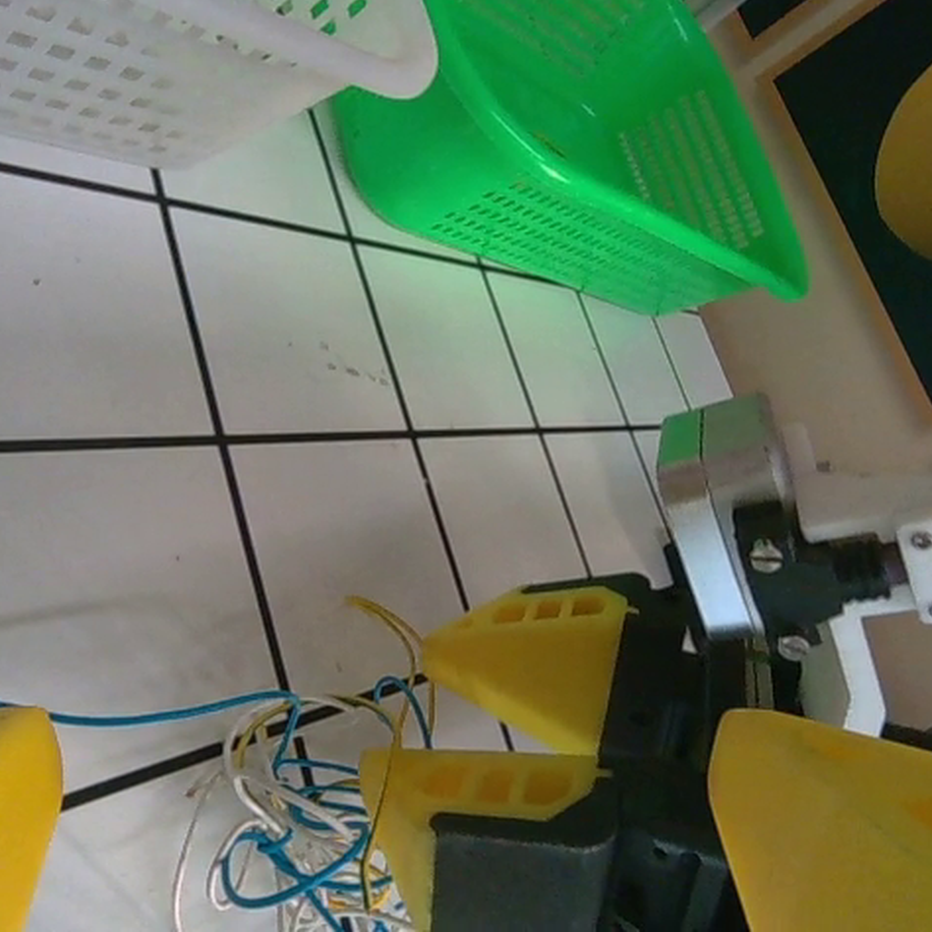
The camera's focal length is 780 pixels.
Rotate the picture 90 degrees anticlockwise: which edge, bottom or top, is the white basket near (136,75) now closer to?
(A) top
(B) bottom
B
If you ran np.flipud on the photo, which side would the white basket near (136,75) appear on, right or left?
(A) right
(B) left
B
